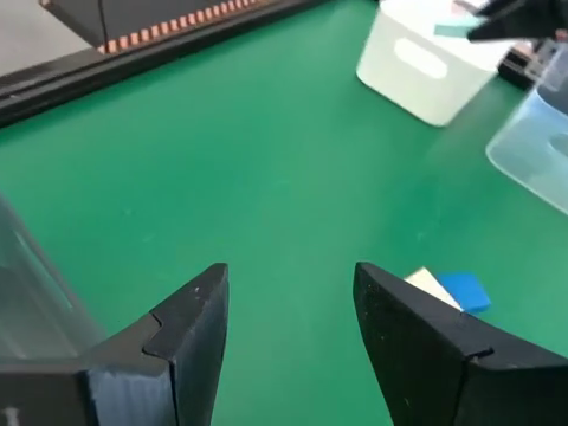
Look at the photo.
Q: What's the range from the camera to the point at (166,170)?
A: Close to 305 mm.
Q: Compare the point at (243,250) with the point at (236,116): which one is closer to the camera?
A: The point at (243,250) is closer.
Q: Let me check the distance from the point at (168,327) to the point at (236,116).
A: Straight line: 322 mm.
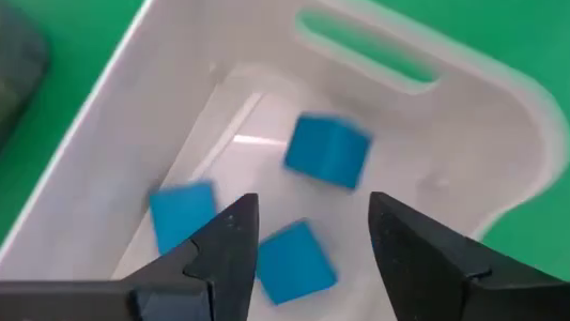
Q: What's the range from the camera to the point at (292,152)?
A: Close to 172 mm.
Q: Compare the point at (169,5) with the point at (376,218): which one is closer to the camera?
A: The point at (376,218) is closer.
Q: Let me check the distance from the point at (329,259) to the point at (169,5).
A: Straight line: 140 mm.
